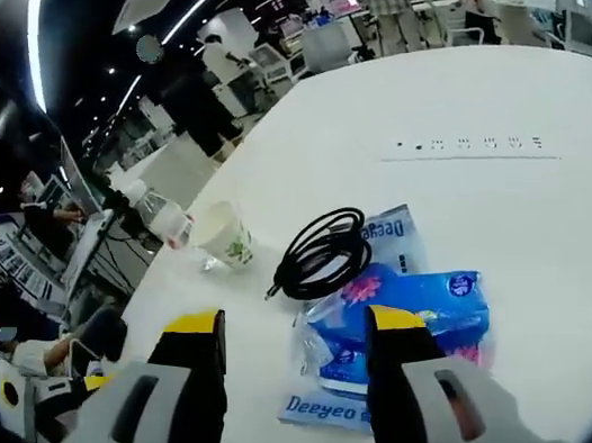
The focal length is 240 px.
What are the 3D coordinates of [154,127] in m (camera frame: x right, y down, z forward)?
(-3.172, -2.075, 4.357)

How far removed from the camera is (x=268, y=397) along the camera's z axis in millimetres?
186

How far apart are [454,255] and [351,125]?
0.333 meters

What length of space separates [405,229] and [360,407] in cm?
16.8

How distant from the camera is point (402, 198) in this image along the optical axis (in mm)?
267

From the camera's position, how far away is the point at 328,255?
0.237m

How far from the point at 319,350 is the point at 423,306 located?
86 mm

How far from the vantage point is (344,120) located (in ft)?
1.510

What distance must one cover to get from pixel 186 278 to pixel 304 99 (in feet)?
2.015

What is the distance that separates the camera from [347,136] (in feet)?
1.363

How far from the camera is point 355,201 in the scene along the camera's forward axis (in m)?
0.302

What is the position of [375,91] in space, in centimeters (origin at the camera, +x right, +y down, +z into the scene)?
(19.4, -31.3, 49.3)

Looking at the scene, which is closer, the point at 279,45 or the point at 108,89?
the point at 279,45

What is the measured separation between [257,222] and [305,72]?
2103 mm

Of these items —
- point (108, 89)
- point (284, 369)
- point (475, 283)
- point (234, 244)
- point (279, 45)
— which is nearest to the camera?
point (475, 283)

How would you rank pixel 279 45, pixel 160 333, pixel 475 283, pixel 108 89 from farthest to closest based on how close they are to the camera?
pixel 108 89 > pixel 279 45 > pixel 160 333 > pixel 475 283

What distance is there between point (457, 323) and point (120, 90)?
19.746 feet

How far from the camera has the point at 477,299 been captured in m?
0.123

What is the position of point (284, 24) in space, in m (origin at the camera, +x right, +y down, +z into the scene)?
(-0.153, -2.659, 2.395)

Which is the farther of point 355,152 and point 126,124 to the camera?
point 126,124

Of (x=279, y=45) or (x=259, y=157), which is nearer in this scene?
(x=259, y=157)

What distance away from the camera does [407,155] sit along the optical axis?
1.002 ft

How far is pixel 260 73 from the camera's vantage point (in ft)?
9.190
